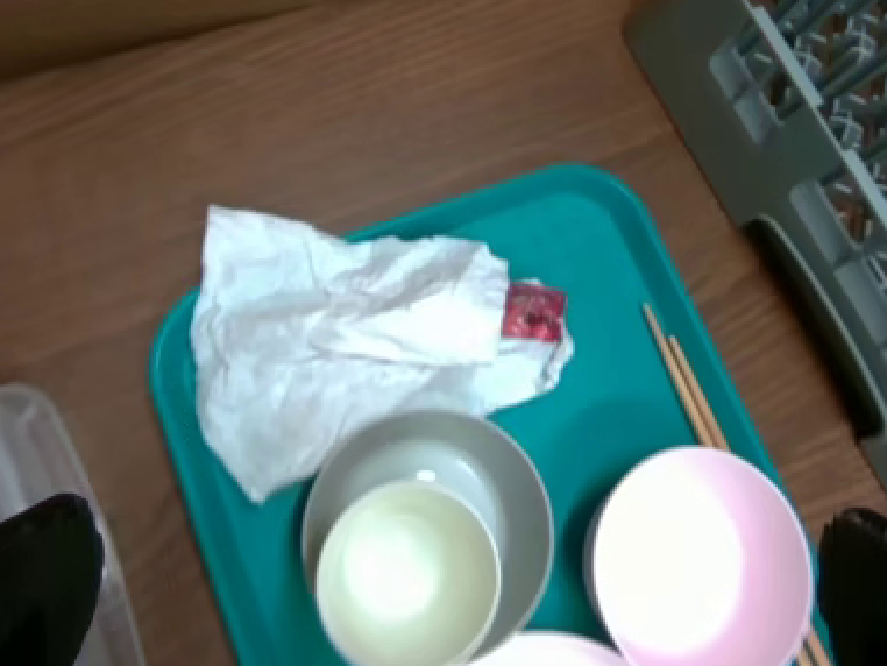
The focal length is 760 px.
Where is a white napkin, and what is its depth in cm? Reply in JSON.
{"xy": [345, 329], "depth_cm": 38.6}
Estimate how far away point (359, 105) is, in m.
0.472
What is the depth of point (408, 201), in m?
0.460
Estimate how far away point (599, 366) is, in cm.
44.9
